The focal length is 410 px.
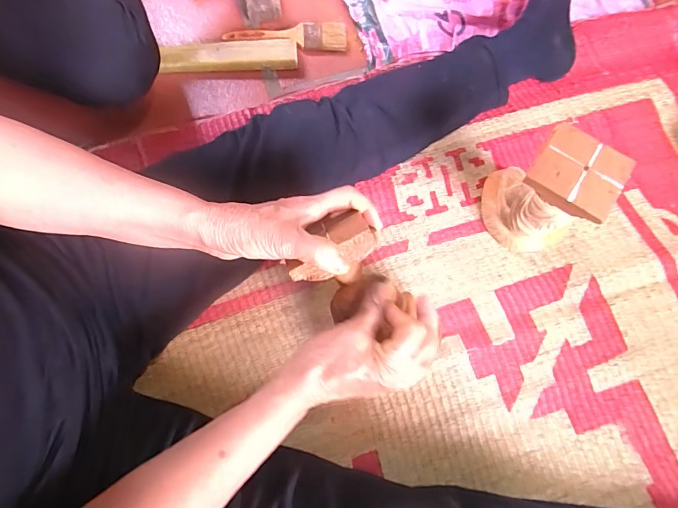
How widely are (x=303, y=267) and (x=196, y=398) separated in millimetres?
255

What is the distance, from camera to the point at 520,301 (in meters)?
0.51

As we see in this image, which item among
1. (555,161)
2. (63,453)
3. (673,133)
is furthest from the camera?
(673,133)

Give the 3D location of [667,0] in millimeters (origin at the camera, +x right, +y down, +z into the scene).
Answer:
(493, -380, 618)

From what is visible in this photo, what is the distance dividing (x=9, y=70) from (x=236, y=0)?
323 millimetres

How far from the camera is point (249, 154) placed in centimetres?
43.5

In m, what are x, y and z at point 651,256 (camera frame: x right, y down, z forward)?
(0.395, 0.003, 0.522)

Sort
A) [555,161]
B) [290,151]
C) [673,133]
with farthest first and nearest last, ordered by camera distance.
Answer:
[673,133], [290,151], [555,161]

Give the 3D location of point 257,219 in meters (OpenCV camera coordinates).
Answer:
(-0.065, -0.027, 0.330)

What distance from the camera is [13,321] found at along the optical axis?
28.2 centimetres

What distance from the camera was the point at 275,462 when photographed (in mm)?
395

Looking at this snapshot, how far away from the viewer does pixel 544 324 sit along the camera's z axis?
0.50m

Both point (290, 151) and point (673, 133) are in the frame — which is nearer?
point (290, 151)

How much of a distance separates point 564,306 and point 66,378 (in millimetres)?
522

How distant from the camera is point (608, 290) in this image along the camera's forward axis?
20.12 inches

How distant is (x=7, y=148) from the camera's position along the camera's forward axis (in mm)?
298

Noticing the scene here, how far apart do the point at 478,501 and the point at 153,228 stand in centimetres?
39.5

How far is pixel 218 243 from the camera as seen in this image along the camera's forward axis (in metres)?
0.33

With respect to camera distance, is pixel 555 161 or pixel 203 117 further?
pixel 203 117

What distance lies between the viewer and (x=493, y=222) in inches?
20.47

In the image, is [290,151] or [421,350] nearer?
[421,350]

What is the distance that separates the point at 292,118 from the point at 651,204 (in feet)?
1.57

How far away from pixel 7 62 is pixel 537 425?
734 millimetres
